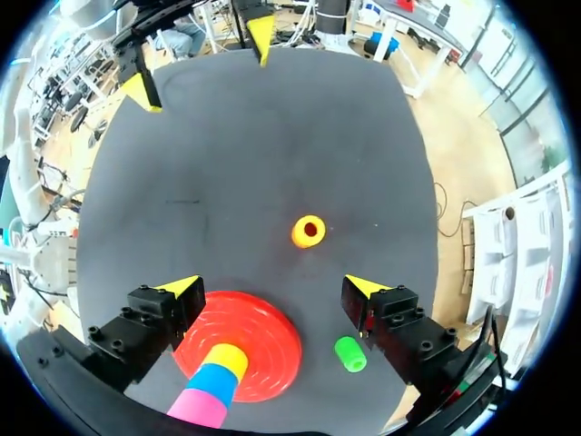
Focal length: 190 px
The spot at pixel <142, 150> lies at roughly 10.3 inches from the camera.
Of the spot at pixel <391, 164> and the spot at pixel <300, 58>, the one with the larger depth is the spot at pixel <300, 58>.
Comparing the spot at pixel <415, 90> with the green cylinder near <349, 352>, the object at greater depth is the spot at pixel <415, 90>.
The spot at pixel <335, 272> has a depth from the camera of 8.3 inches.
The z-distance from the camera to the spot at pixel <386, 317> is 2.4 inches.
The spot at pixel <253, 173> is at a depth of 9.5 inches.
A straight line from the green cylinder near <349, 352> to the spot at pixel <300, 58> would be 18.7 inches long.
